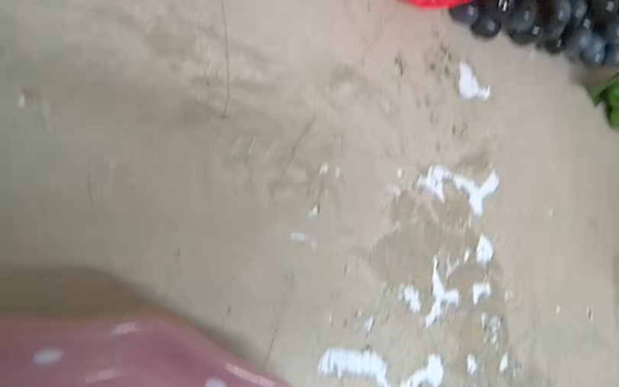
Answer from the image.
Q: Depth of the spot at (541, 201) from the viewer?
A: 322 mm
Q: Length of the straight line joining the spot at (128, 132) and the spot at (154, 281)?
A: 50 mm
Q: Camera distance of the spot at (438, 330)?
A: 253 mm
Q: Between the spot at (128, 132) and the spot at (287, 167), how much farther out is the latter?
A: 30 mm
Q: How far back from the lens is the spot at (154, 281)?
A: 192 mm
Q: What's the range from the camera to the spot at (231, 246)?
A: 208 mm
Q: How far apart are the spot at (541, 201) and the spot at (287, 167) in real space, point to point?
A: 190 mm
